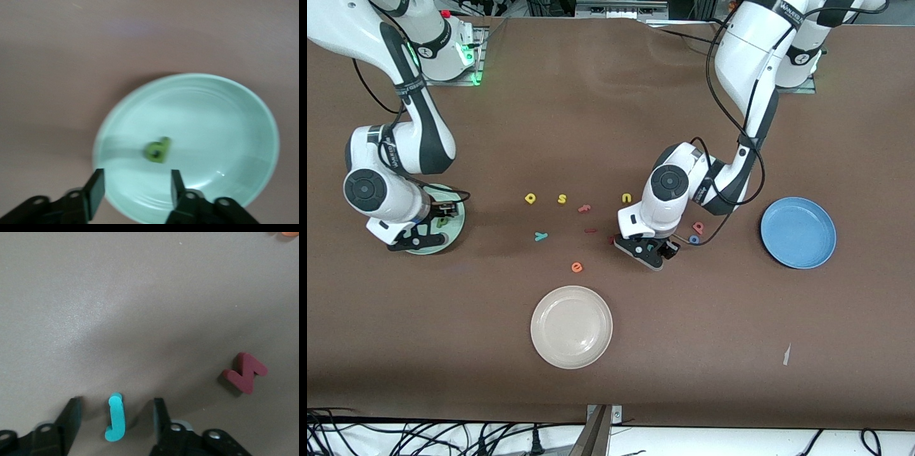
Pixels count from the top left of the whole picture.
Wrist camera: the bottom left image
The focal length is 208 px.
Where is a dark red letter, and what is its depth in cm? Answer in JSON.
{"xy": [246, 372], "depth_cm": 15.0}
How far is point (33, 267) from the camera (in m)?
0.156
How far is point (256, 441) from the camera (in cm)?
15.7
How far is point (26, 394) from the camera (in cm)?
15.7
